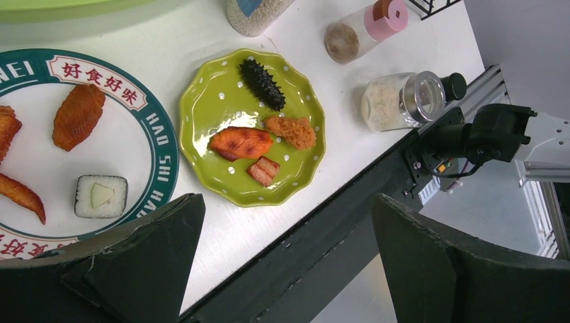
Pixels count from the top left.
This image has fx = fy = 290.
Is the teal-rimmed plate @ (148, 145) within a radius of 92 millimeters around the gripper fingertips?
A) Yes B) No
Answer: B)
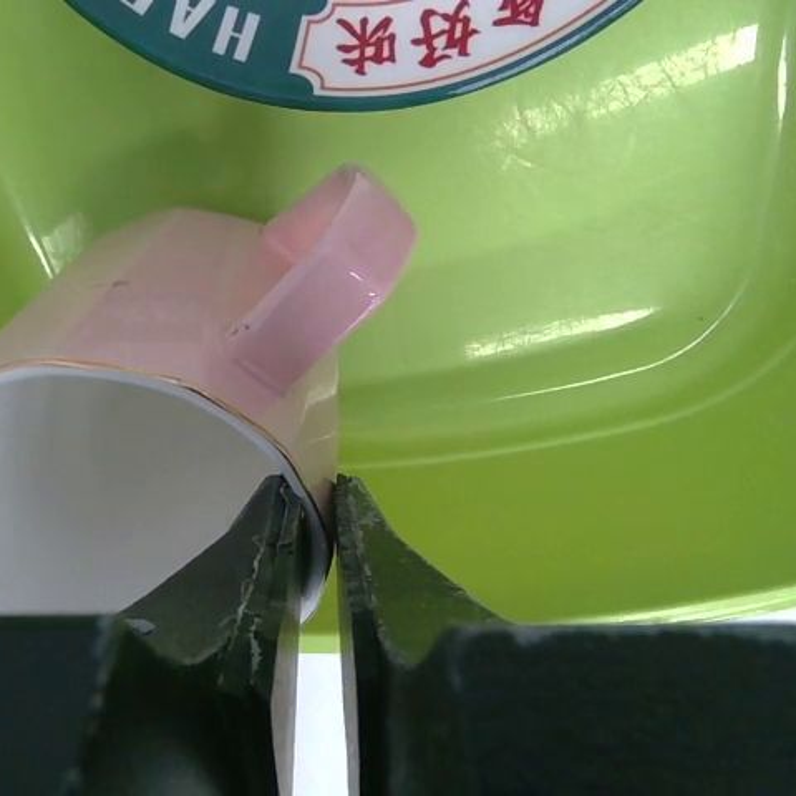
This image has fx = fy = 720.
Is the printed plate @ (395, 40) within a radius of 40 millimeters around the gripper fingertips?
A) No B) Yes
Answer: A)
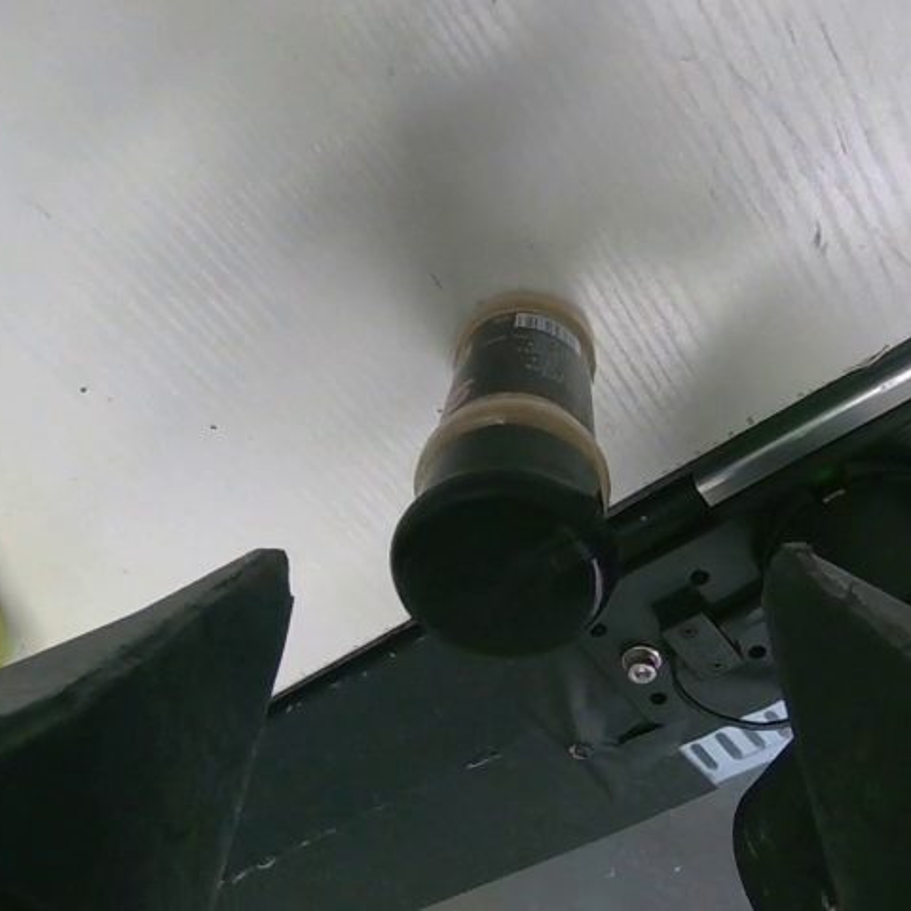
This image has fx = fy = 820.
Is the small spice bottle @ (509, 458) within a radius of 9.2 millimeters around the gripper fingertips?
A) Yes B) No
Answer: B)
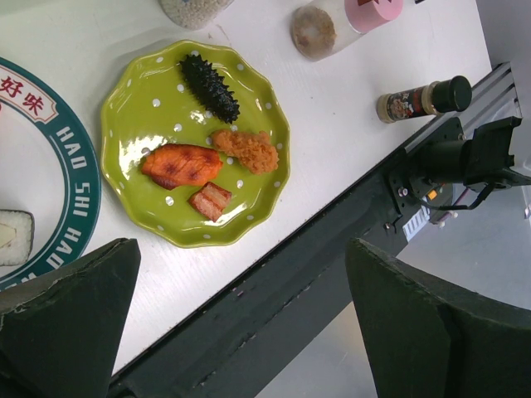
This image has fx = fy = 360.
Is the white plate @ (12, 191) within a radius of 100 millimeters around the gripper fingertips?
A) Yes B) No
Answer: B)
